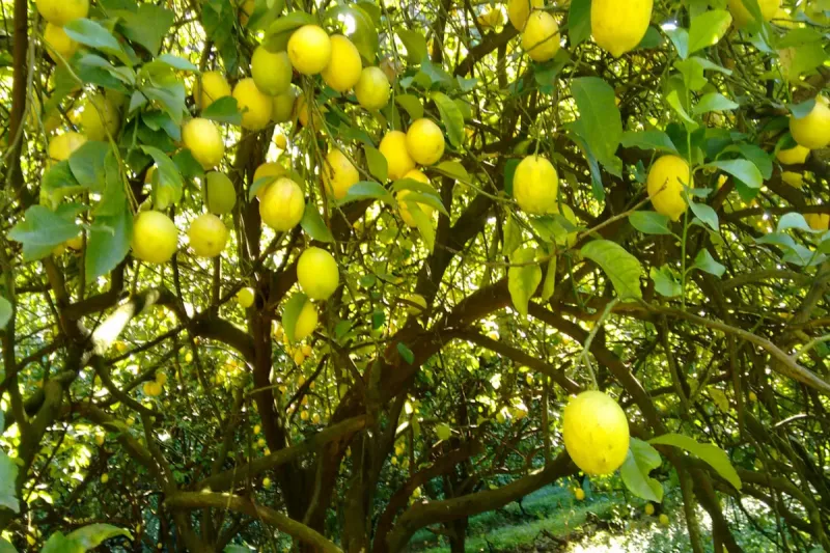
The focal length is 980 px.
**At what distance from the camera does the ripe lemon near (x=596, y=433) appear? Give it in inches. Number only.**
36.1

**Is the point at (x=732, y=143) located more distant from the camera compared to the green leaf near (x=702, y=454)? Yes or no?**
Yes

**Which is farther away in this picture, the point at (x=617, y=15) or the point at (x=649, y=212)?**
point at (x=649, y=212)

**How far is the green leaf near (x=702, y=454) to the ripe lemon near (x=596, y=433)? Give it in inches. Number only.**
4.2

